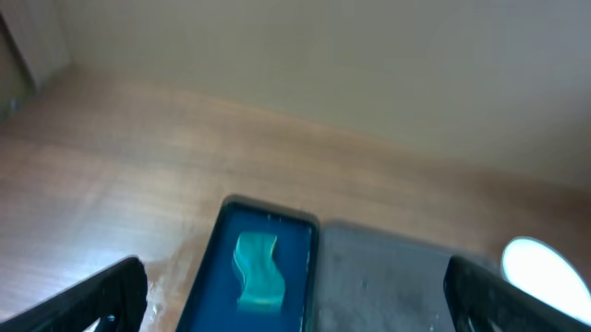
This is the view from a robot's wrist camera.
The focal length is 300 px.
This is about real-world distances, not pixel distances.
how far apart the spot at (142, 285) and the spot at (371, 219)
Use a full sentence. A straight line from the spot at (142, 285) to the spot at (371, 219) would be 23.3 inches long.
So how far away from us is the spot at (391, 111) in this picture? Use a full sentence. The spot at (391, 111) has a depth from the camera of 30.5 inches.
Which is more close to camera, the spot at (537, 171) or the spot at (162, 232)? Use a full sentence. Looking at the spot at (537, 171) and the spot at (162, 232), the camera sits closer to the spot at (162, 232).
The spot at (371, 219) is how far from the camera? Use a full sentence. The distance from the camera to the spot at (371, 219) is 25.3 inches.
Depth to the spot at (142, 285), please. Use a full sentence. From where the picture was taken, the spot at (142, 285) is about 3.7 inches away.
How far is the spot at (156, 263) from me, looking through this camera? Use a full sentence. The spot at (156, 263) has a depth from the camera of 18.9 inches.
Distance of the spot at (374, 73) from the lens? Use a full sentence. From where the picture was taken, the spot at (374, 73) is about 27.6 inches away.
